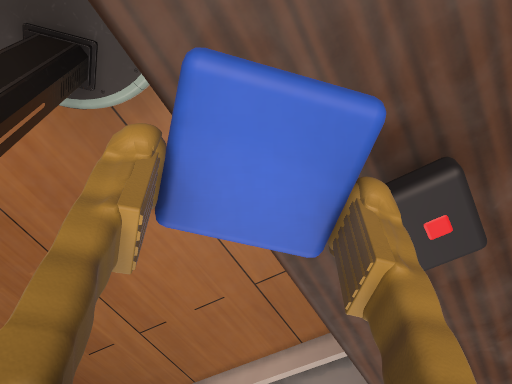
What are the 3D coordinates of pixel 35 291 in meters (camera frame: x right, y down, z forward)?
(-0.038, 0.017, 0.071)

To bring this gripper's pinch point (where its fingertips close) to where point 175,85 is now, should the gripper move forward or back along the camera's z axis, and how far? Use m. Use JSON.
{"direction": "forward", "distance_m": 0.177}

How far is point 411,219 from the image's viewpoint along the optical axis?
1.029ft

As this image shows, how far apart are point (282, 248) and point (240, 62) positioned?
0.06m

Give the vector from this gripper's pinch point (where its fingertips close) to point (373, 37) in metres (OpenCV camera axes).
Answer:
(0.087, -0.113, 0.160)

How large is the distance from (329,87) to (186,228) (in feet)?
0.21

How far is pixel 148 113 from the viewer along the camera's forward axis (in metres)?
1.10

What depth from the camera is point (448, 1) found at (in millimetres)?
284

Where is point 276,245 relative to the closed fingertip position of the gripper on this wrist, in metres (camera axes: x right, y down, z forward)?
(0.008, 0.018, 0.002)

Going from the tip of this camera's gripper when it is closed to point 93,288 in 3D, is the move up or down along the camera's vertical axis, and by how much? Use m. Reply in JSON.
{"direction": "down", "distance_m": 0.018}

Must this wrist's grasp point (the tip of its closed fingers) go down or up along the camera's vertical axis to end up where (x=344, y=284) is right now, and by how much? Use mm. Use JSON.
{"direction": "down", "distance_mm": 27}

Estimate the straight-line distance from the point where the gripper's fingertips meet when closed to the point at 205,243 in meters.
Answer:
1.24

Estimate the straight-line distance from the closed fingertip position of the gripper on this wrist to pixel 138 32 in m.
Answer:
0.21

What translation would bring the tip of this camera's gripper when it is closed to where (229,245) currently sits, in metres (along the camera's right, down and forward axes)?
(-0.087, 0.178, 1.220)

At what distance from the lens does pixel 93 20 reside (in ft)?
2.59

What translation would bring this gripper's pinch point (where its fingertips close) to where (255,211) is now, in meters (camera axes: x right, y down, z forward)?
(0.001, 0.006, -0.006)

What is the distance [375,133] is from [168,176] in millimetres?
63

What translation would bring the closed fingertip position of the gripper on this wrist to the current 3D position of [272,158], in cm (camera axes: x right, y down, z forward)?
(0.6, -1.0, -1.6)

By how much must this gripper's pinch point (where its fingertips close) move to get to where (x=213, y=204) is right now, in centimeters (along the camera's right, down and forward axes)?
(-1.2, 0.4, -0.7)

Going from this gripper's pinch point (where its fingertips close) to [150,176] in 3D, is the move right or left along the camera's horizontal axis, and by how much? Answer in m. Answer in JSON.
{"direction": "left", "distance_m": 0.027}
